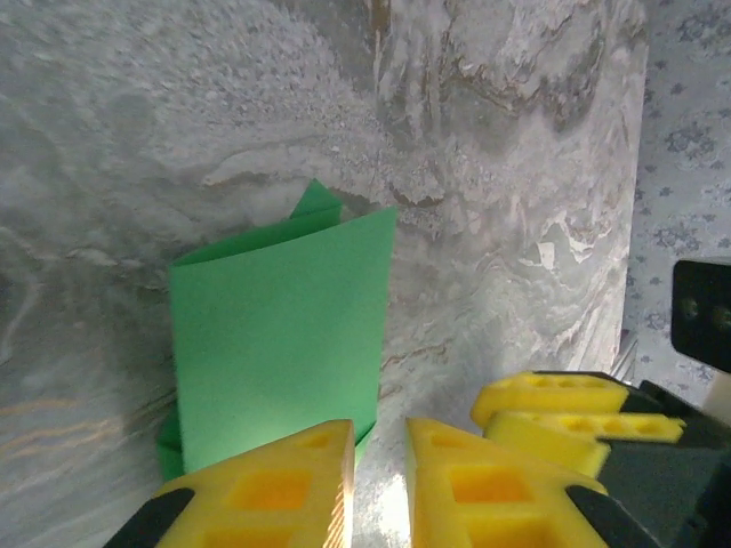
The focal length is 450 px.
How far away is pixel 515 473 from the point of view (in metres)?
0.068

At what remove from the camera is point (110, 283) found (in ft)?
0.371

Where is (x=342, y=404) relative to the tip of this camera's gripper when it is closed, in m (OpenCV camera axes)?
(-0.013, 0.015, 0.081)

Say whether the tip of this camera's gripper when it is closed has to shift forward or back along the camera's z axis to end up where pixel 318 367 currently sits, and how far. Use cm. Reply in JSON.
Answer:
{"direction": "forward", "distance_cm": 6.2}

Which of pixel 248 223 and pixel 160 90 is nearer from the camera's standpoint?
pixel 160 90

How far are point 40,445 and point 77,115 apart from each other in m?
0.079

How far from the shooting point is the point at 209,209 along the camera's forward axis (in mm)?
130

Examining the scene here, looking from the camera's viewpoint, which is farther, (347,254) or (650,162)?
(650,162)

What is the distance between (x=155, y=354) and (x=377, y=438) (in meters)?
0.117

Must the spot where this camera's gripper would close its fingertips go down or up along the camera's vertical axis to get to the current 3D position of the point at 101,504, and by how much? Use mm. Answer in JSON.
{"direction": "down", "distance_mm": 27}

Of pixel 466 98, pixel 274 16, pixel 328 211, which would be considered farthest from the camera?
pixel 466 98

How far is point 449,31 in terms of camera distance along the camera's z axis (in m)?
0.197

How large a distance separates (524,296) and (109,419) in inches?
10.09

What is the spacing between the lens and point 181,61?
117 mm

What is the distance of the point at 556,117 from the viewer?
0.972ft

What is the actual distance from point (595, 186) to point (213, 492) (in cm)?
39.3

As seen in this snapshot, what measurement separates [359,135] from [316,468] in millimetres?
129

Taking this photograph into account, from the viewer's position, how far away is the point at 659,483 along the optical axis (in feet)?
0.456

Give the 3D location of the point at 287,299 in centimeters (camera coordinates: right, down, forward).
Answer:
(-2.5, 0.7, 13.4)

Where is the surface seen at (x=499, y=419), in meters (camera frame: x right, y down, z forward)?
(0.046, 0.052, 0.161)

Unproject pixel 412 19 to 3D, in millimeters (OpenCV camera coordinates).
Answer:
(17, -103, 179)

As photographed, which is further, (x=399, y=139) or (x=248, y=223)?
(x=399, y=139)

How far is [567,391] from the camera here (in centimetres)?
18.5

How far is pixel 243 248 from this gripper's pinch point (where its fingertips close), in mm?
74

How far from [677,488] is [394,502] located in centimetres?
13.2

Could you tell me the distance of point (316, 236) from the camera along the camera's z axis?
0.137 metres

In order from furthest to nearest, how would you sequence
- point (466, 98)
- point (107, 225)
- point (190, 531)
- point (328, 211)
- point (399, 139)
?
point (466, 98), point (399, 139), point (328, 211), point (107, 225), point (190, 531)
